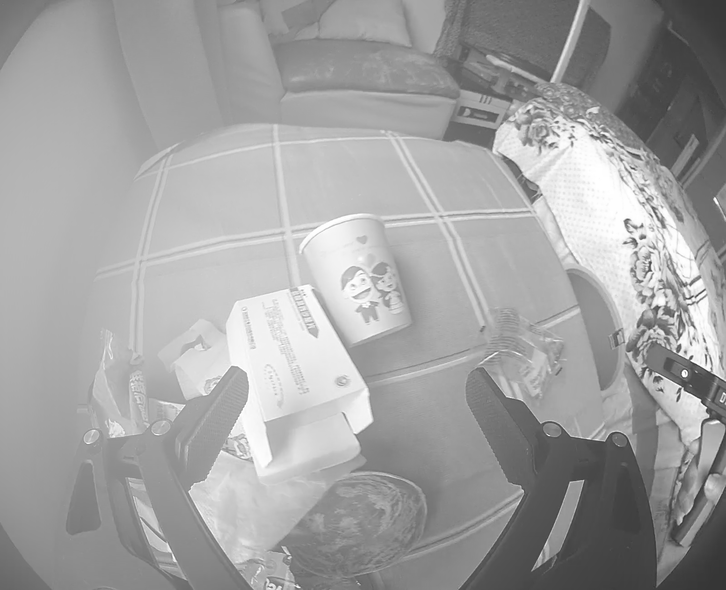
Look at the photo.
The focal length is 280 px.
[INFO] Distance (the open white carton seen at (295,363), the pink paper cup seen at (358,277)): 7.1 cm
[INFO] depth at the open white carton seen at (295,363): 16.1 cm
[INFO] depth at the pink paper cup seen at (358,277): 19.0 cm
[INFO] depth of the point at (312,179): 30.6 cm
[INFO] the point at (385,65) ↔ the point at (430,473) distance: 107.7 cm
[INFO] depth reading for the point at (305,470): 12.6 cm
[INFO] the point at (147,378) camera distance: 19.1 cm
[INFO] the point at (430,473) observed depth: 18.8 cm
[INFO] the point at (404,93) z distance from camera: 74.7 cm
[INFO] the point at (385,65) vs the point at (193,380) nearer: the point at (193,380)
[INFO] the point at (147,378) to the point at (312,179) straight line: 27.6 cm
